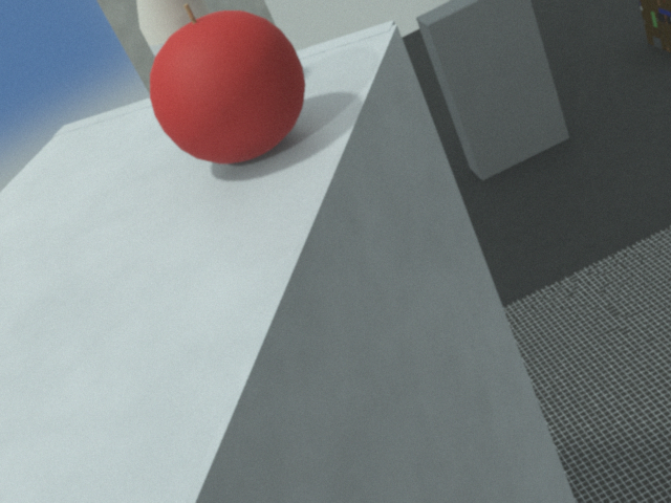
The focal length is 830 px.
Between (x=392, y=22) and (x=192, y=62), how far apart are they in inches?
7.34

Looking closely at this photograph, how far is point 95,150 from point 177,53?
0.632ft

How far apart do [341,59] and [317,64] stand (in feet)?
0.062

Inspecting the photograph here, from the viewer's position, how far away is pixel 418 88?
22.11 inches

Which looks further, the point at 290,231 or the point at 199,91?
the point at 199,91

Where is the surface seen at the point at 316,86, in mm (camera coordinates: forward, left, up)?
(508, 12, 102)

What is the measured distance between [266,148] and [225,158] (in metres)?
0.022

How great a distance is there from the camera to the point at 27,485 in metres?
0.294

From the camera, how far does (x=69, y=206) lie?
0.509 m

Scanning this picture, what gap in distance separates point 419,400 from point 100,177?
24.9 centimetres

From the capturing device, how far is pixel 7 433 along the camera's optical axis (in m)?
0.327

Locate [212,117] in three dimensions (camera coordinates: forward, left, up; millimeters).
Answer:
(410, 61, 67)

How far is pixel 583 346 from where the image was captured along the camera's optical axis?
1.168 m

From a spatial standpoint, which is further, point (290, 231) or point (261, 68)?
point (261, 68)

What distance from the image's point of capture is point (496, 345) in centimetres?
62.6

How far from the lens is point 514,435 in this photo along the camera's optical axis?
0.626 metres

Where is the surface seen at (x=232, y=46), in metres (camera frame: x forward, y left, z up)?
(0.407, 0.051, 0.101)

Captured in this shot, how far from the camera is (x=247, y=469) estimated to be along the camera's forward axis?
11.18 inches

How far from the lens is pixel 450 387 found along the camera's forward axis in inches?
19.90
